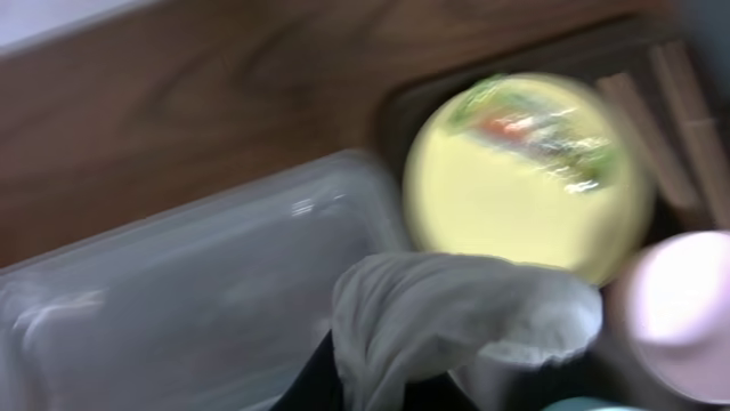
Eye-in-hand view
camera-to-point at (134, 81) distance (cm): 33.0
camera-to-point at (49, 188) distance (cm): 31.9
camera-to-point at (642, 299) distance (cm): 30.6
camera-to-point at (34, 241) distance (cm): 31.4
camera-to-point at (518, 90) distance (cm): 30.9
